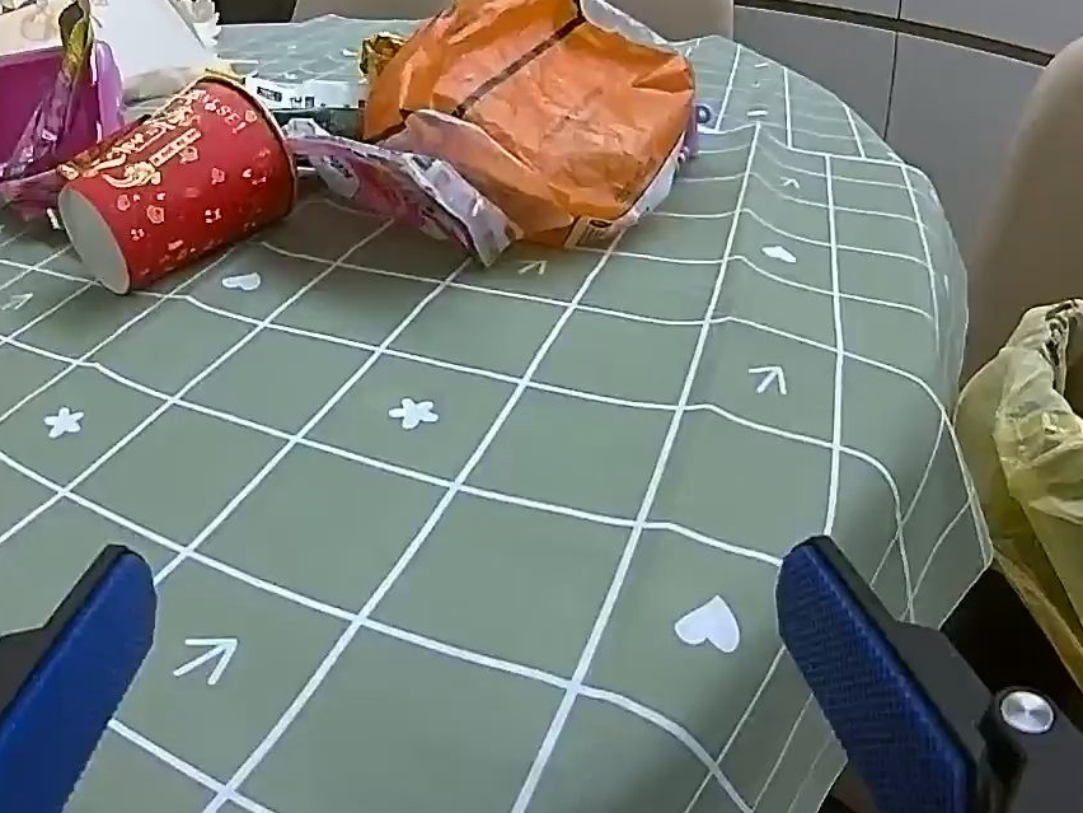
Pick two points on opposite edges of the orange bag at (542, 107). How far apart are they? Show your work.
Physical size ≈ 12.7 cm
Endpoints: (417, 31), (667, 184)
Size in the image = sqrt((667 - 417)^2 + (184 - 31)^2) = 293 px
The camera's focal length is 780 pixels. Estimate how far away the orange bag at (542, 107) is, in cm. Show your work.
Distance from the camera = focal length * physical size / size in the image = 780 * 12.7 / 293 = 33.8 cm
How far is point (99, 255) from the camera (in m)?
0.282
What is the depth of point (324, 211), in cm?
35.3
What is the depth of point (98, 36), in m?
0.566
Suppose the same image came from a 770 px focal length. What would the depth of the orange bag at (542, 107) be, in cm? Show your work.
Distance from the camera = focal length * physical size / size in the image = 770 * 12.7 / 293 = 33.4 cm
